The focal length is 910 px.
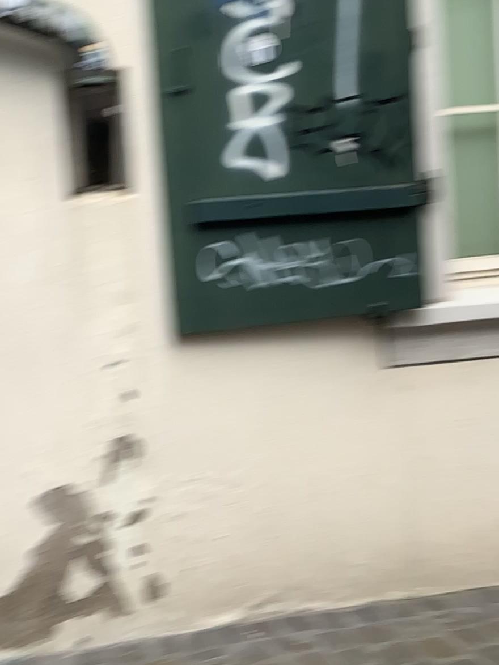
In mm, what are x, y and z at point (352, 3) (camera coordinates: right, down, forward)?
(289, -918, 2491)

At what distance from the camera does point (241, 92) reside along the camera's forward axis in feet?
8.11

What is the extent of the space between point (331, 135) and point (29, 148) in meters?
0.84

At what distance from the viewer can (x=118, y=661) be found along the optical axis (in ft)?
8.26

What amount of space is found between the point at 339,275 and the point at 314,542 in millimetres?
804

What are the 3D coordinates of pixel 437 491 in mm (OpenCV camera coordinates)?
(565, 478, 2846)

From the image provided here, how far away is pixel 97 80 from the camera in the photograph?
2.39m

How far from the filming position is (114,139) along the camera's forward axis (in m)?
2.45

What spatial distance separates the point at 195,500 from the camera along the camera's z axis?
8.71 feet

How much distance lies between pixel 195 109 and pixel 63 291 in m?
0.62

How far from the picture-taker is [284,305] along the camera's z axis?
8.47 feet

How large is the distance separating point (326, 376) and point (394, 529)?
520 millimetres

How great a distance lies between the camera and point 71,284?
2481 mm

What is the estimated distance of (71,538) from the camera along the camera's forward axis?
2568 millimetres

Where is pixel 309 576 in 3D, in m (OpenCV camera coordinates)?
(0.18, 0.72, 2.78)

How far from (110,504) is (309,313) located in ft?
2.56

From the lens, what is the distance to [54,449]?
8.30ft

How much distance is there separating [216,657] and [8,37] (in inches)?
69.2
